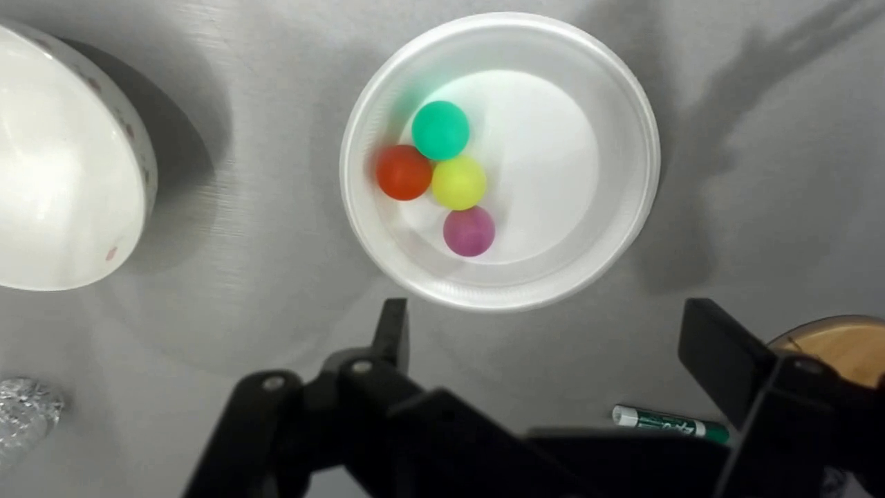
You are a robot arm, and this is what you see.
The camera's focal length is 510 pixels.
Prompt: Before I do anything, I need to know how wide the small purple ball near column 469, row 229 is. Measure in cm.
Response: It measures about 3.7 centimeters.

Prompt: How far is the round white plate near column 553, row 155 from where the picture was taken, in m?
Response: I'd say 0.369 meters.

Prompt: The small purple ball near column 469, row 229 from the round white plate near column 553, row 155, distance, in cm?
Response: I get 8.2 centimeters.

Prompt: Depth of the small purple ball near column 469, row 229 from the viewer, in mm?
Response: It's roughly 364 millimeters from the lens.

